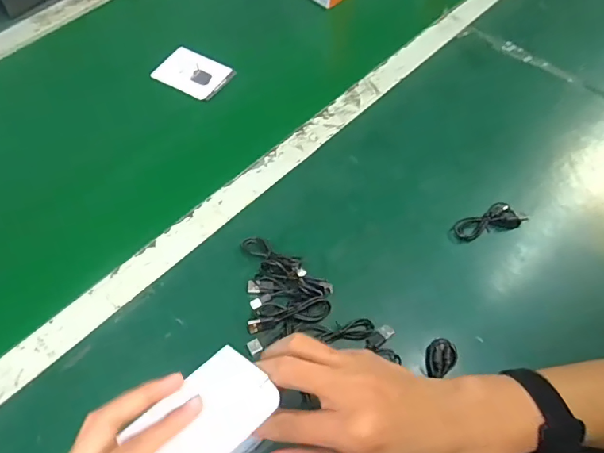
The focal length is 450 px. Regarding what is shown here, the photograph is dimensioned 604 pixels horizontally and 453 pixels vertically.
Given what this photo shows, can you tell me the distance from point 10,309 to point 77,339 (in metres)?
0.161

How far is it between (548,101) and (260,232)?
40.9cm

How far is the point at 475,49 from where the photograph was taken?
0.687 meters

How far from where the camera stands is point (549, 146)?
1.951 feet

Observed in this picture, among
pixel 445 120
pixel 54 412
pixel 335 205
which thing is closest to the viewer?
pixel 54 412

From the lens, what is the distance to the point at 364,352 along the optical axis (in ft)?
1.040

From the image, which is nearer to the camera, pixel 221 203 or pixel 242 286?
pixel 242 286

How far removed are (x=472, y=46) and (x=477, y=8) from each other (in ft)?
0.293

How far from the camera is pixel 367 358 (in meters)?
0.306

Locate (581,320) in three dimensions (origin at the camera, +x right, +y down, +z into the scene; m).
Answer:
(0.272, 0.095, 0.472)

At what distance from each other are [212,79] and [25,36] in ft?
0.917

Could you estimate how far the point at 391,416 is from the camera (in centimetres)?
27.8

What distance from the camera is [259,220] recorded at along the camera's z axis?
0.512 m

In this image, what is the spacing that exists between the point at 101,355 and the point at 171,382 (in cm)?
15.7

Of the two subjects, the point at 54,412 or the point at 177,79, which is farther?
the point at 177,79

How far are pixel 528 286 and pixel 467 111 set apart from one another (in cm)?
24.9

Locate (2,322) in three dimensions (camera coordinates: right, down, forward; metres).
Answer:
(-0.359, 0.115, 0.502)

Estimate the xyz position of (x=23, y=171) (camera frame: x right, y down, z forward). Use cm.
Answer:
(-36.4, -7.0, 56.7)

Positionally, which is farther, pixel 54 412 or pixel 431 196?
pixel 431 196

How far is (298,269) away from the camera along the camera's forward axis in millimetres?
461

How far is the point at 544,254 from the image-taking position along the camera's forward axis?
0.504m

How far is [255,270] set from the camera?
0.466m

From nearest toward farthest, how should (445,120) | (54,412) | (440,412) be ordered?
1. (440,412)
2. (54,412)
3. (445,120)
